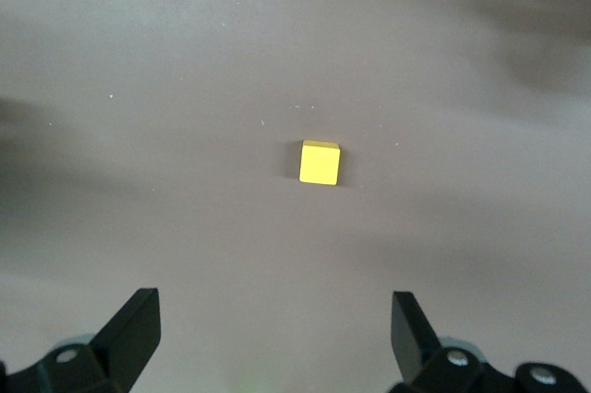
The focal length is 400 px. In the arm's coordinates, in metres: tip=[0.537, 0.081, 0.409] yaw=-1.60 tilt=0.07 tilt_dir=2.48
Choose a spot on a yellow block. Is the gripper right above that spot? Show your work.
Yellow block: at (320, 156)
Spot straight below the gripper: (305, 155)
Error right in the picture ≈ 0.019 m
Error up in the picture ≈ -0.001 m
Picture right, in the arm's axes = (cos(yaw), sin(yaw)) = (cos(-1.60), sin(-1.60)) = (-0.029, -1.000)
Picture up, in the arm's axes = (-sin(yaw), cos(yaw)) = (1.000, -0.029)
Move = error right · picture right + error up · picture up = 0.019 · (-0.029, -1.000) + (-0.001) · (1.000, -0.029) = (-0.002, -0.019) m
Goal = tip + move = (0.537, 0.081) + (-0.002, -0.019) = (0.535, 0.062) m
Length of the move = √((-0.002)² + (-0.019)²) = 0.019 m
Lined up (within 0.02 m)? 0.019 < 0.02, so yes
